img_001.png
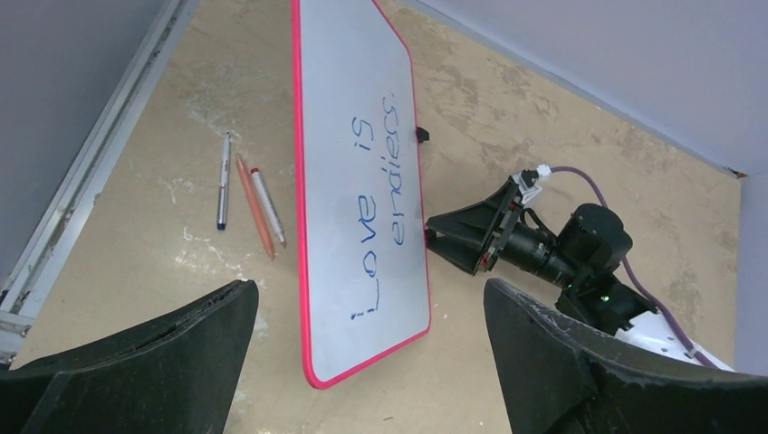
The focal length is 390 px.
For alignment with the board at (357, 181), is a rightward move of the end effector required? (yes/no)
No
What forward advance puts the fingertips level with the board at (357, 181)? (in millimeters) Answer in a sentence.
Only counting the approach direction, the board at (357, 181) is forward of the fingertip plane by 204 millimeters.
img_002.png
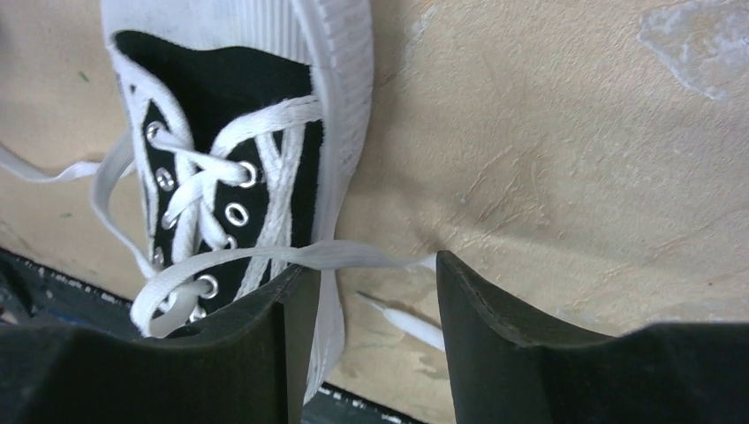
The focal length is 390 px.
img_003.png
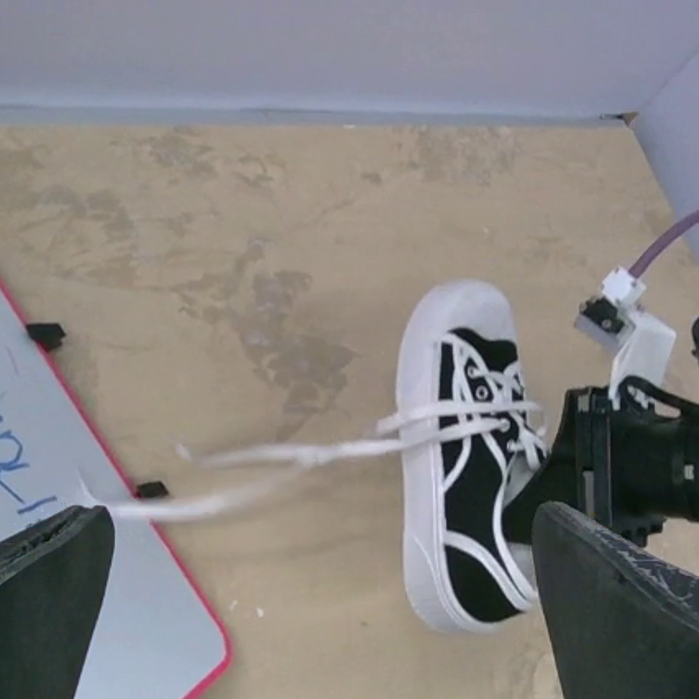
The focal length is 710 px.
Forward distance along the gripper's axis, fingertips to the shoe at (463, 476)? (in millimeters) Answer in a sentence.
The gripper's remaining advance to be level with the shoe at (463, 476) is 181 millimeters.
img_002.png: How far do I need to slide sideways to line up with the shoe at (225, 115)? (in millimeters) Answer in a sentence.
Measured left/right from the fingertips, the shoe at (225, 115) sits 46 millimeters to the left.
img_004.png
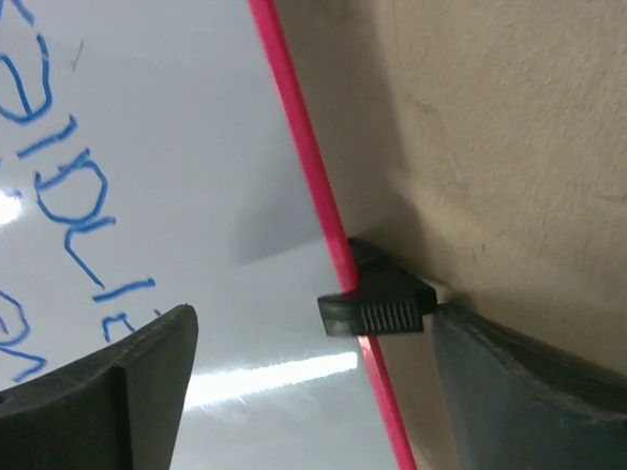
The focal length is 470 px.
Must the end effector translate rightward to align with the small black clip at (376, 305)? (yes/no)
Yes
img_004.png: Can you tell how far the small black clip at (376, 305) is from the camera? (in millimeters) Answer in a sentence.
The small black clip at (376, 305) has a depth from the camera of 135 millimeters.
